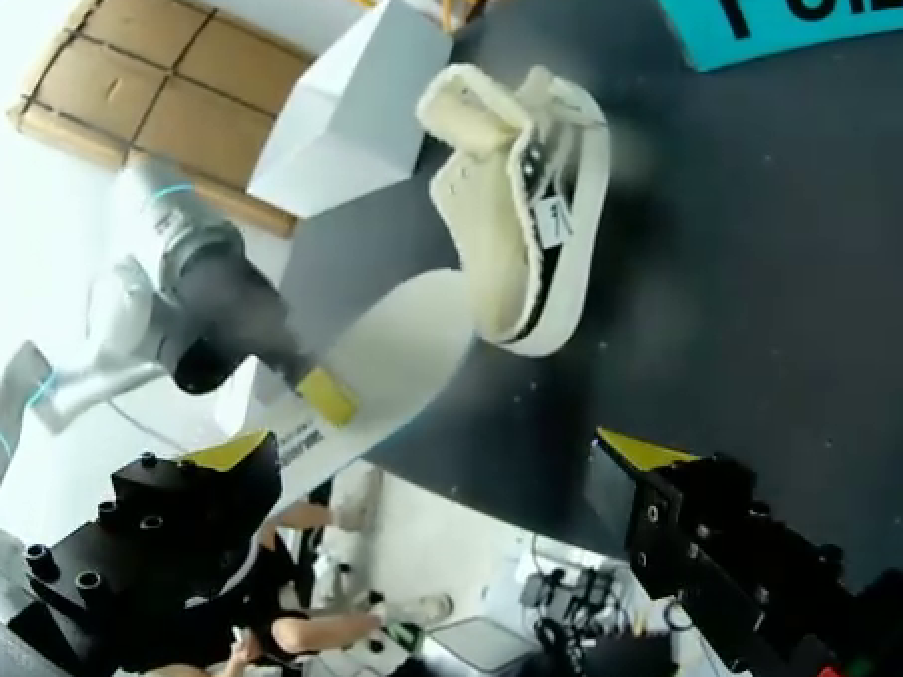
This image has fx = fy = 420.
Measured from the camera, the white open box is 506 millimetres away.
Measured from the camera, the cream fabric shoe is 272 millimetres away.
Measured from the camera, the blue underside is 303 millimetres away.
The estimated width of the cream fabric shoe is 132 millimetres.
